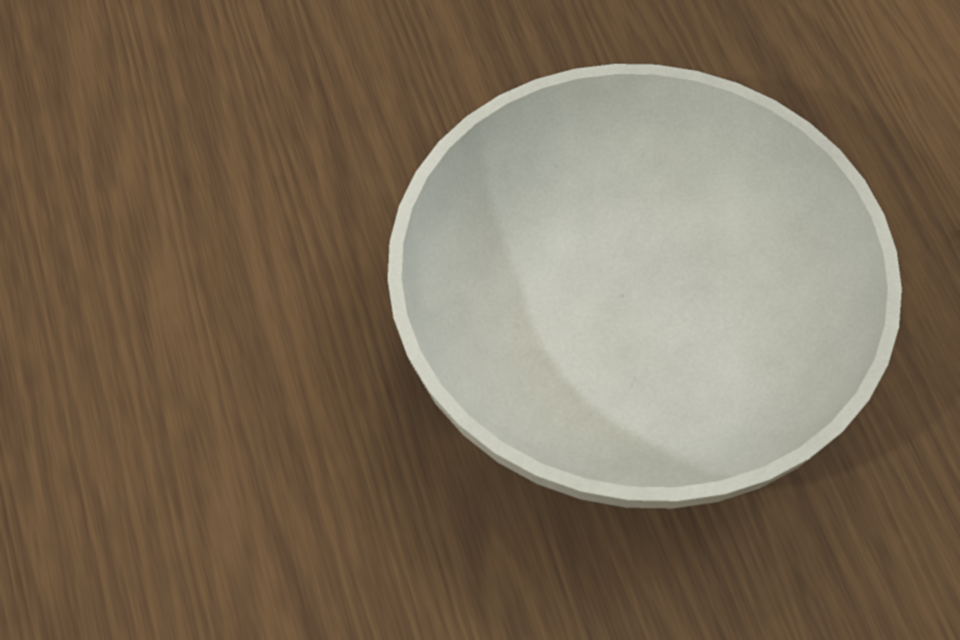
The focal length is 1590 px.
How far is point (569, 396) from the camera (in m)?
0.37
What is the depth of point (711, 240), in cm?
39.2
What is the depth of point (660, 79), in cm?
38.2
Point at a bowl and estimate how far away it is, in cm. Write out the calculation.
Location: (644, 285)
Opposite edges: (389, 286), (900, 286)
Apparent size = 900 - 389 = 511 px
True size ≈ 11.3 cm
Distance = focal length * true size / apparent size = 1590 * 11.3 / 511 = 35.2 cm
